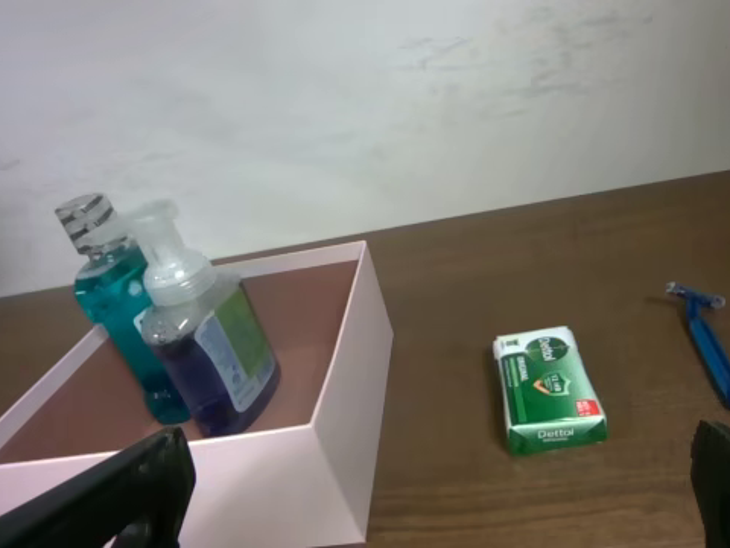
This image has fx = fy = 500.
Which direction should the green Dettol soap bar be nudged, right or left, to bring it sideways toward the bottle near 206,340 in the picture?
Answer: Left
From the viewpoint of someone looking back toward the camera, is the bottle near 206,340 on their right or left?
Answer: Right
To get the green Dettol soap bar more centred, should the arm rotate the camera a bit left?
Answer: No
